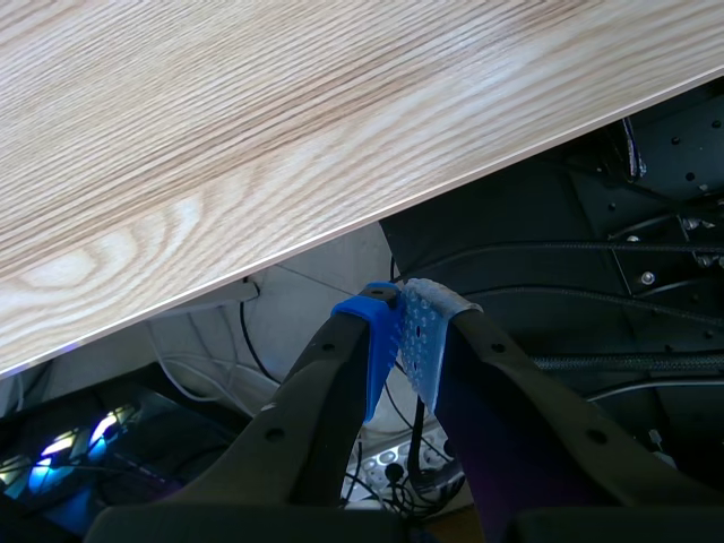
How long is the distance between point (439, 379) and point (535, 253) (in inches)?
11.56

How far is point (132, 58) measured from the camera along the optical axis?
17.2 centimetres

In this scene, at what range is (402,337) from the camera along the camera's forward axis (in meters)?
0.126

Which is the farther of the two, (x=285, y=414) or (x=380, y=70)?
(x=380, y=70)

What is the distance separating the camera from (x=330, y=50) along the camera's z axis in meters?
0.160

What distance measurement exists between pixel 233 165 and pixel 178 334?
882 mm

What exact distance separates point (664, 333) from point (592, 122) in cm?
28.1

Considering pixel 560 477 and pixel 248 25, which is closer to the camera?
pixel 560 477

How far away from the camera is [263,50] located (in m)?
0.163

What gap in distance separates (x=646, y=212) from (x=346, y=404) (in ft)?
1.146

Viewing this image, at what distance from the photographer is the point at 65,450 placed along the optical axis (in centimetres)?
77.3

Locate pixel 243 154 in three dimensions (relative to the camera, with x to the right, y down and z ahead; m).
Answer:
(-0.045, -0.047, 0.166)

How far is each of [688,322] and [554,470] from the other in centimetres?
36.0

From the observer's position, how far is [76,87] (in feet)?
0.577

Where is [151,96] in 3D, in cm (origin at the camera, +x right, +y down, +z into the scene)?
(-8.3, -7.1, 17.1)

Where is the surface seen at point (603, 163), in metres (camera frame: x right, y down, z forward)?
(0.187, -0.092, 0.348)

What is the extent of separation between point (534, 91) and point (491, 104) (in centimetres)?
1.5

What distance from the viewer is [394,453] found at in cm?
88.5

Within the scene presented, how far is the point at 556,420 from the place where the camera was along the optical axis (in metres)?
0.068

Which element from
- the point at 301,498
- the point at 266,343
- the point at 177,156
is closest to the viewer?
the point at 301,498

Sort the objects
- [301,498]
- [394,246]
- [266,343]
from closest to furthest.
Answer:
[301,498], [394,246], [266,343]

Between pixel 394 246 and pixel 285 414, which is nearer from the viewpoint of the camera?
pixel 285 414

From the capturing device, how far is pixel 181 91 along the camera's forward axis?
169 mm
